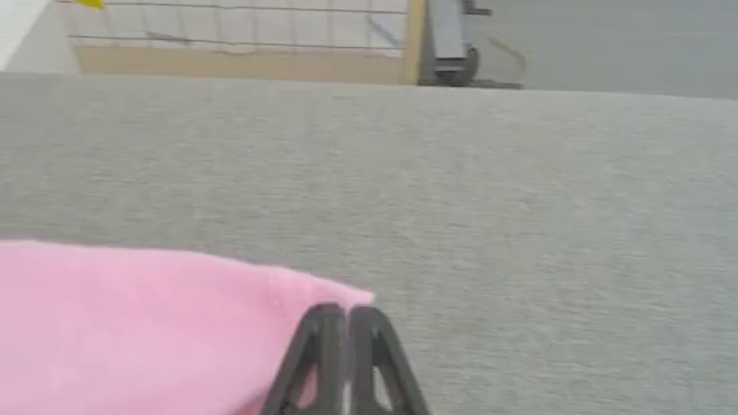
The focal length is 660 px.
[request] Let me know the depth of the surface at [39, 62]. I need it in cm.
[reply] 81.0
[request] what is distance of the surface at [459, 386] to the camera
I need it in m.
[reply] 0.225
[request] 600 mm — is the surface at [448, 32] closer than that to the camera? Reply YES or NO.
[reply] NO
